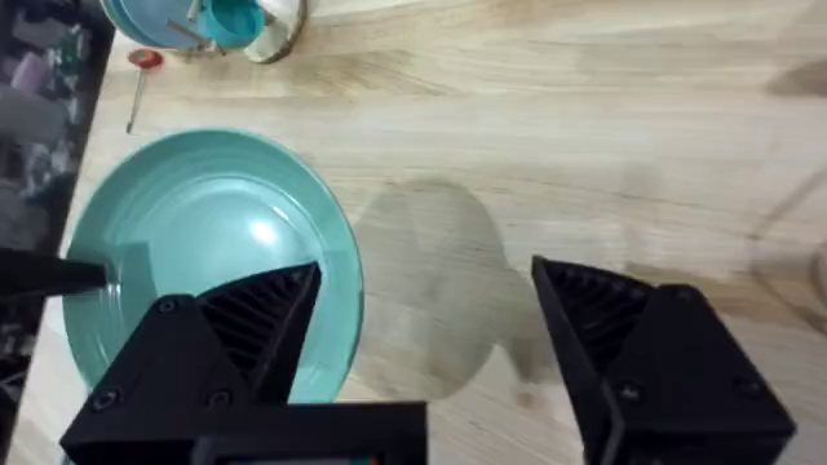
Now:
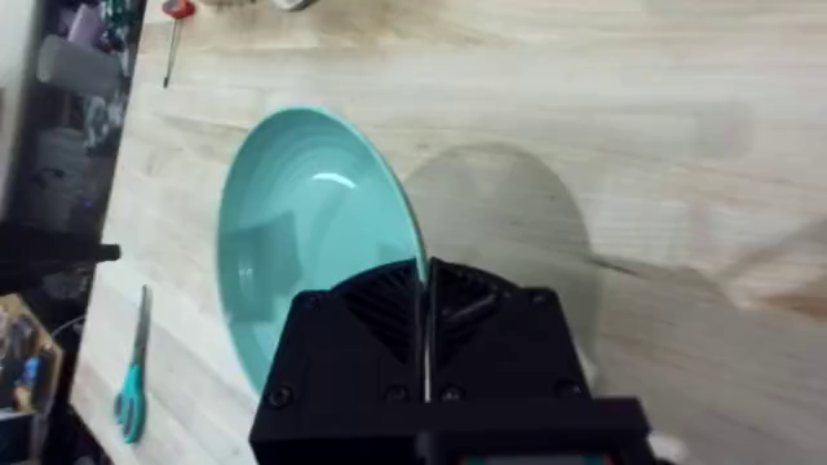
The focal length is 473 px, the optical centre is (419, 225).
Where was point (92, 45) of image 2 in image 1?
[37, 93]
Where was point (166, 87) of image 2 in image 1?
[129, 132]
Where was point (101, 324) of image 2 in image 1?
[44, 377]
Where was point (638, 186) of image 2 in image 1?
[580, 213]
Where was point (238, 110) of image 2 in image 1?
hidden
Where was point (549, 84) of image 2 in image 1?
[501, 129]
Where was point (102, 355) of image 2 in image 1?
[44, 410]
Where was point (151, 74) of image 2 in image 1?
[114, 120]
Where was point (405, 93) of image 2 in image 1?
[372, 137]
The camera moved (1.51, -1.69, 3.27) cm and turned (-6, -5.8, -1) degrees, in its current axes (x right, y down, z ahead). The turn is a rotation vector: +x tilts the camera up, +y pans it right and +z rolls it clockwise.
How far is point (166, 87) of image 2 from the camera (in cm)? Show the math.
Same point in image 1: (129, 132)
Lens distortion: small
Without the rotation = (129, 132) rotated by (6, 5.8, 1) degrees = (187, 81)
Parallax in x = 187 - 166 = 21 px
Pixels from centre = 187 - 419 = -232 px
Depth = (focal length · move right - pixels from centre · move ahead) / parallax = (473 · 1.51 - (-232) · 3.27) / 21 = (714.23 - (-758.64)) / 21 = 1472.87 / 21 = 70.1 cm
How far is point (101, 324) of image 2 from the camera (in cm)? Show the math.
Same point in image 1: (44, 377)
Lens distortion: small
Without the rotation = (44, 377) rotated by (6, 5.8, 1) degrees = (123, 310)
Parallax in x = 123 - 101 = 22 px
Pixels from centre = 123 - 419 = -296 px
Depth = (focal length · move right - pixels from centre · move ahead) / parallax = (473 · 1.51 - (-296) · 3.27) / 22 = (714.23 - (-967.92)) / 22 = 1682.15 / 22 = 76.5 cm
